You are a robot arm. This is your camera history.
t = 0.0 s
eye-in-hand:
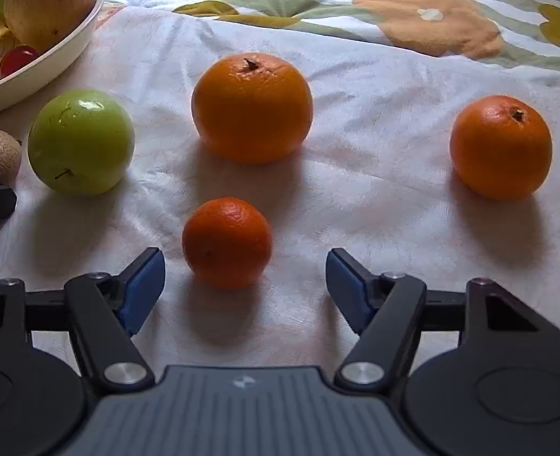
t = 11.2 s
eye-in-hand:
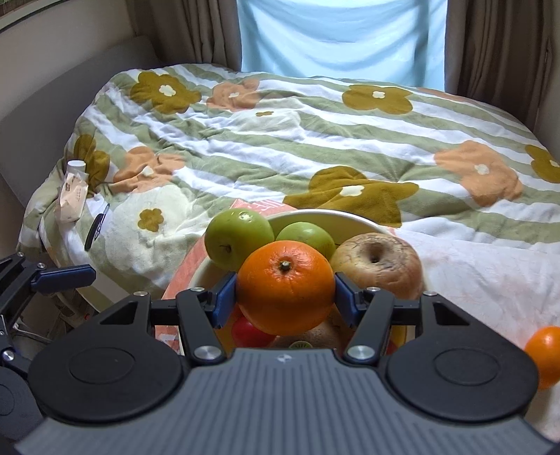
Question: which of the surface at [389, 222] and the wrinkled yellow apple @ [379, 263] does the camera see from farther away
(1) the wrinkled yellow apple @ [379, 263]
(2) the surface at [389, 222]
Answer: (2) the surface at [389, 222]

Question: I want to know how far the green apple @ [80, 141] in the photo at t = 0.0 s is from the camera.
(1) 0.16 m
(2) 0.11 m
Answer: (1) 0.16 m

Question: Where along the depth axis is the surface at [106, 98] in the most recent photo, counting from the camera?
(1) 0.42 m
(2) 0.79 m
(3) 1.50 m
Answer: (2) 0.79 m

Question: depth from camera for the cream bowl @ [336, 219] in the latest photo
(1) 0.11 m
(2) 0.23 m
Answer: (2) 0.23 m

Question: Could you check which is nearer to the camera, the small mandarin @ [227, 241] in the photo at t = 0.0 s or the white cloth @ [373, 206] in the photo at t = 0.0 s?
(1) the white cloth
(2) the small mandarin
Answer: (2) the small mandarin

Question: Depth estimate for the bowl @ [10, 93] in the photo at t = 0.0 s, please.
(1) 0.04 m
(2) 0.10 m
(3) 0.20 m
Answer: (3) 0.20 m

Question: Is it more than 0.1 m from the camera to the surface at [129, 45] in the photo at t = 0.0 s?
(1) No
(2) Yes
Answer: (2) Yes

